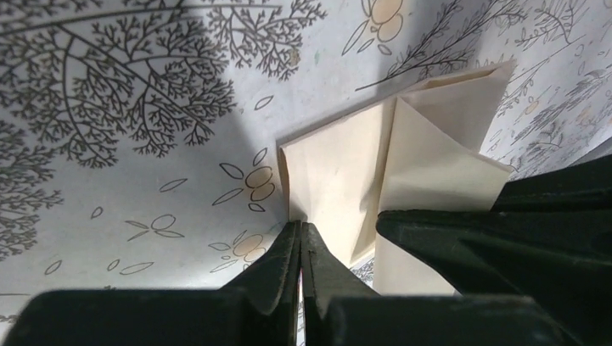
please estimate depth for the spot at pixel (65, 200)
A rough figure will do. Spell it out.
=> Eight centimetres
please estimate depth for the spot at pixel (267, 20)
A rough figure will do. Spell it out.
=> Eight centimetres
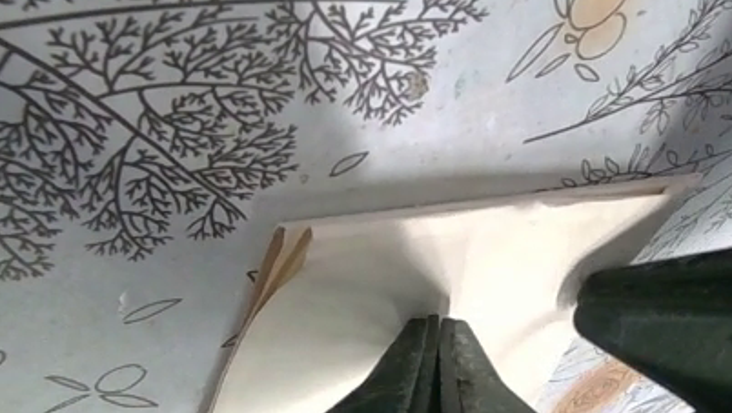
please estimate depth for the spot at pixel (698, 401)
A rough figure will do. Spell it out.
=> Sixteen centimetres
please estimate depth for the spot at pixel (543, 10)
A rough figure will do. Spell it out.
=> Ten centimetres
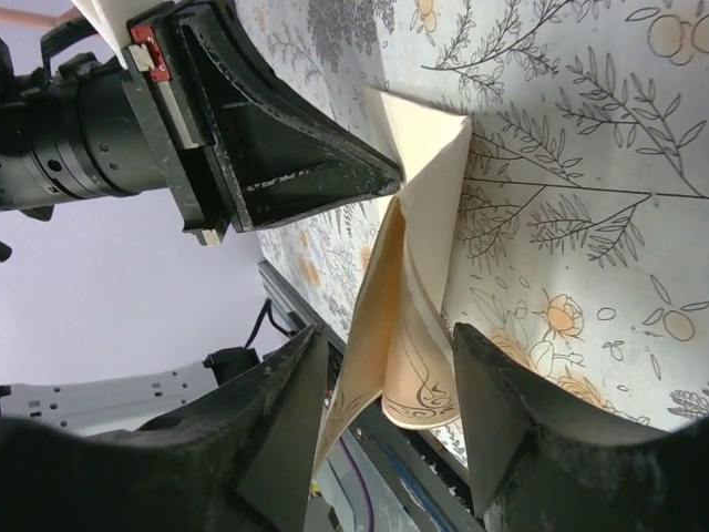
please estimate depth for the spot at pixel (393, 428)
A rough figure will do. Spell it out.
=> Forty-three centimetres
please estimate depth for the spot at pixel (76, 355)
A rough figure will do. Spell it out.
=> Eighty-one centimetres
